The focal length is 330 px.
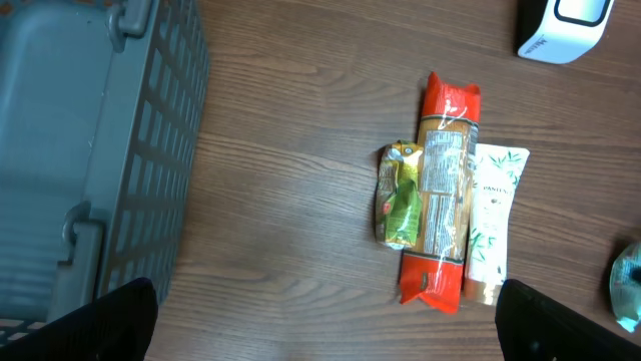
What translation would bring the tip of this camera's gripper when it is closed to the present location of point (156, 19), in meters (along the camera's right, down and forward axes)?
(-0.094, -0.126, 0.089)

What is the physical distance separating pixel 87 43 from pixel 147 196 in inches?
11.84

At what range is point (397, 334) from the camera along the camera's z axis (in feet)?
1.413

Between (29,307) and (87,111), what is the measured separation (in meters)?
0.237

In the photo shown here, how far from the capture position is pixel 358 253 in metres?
0.435

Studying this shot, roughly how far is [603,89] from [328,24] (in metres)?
0.434

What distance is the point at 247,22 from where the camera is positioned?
1.471 ft

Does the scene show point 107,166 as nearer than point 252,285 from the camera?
Yes

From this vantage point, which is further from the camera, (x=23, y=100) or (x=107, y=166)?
(x=23, y=100)

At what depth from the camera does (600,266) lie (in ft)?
1.535

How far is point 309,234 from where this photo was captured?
0.431 meters

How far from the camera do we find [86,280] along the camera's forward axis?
0.149m

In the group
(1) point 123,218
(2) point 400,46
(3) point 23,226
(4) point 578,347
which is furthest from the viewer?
(2) point 400,46

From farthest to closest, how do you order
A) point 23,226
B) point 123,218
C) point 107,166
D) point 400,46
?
point 400,46
point 23,226
point 123,218
point 107,166

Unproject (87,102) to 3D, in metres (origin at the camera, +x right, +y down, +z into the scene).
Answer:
(-0.289, -0.096, 0.396)

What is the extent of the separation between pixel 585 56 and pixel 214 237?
61.2 cm

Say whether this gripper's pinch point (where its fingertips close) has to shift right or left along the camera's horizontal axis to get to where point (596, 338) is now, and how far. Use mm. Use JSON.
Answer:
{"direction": "right", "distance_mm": 53}

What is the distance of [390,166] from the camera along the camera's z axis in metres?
0.405

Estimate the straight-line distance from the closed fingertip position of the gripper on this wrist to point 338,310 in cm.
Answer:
35.8

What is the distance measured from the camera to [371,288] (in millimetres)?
433

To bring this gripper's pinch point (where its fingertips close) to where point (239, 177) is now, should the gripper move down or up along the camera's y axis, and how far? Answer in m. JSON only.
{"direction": "up", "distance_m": 0.038}

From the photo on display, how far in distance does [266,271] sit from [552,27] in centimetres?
49.6

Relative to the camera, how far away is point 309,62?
45.2cm

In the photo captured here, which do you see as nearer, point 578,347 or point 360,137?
point 578,347

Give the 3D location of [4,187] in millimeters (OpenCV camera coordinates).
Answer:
(-368, 7, 373)

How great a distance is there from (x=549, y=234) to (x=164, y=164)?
50.6cm

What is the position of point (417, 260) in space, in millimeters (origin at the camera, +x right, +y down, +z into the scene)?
(119, 99, 409)
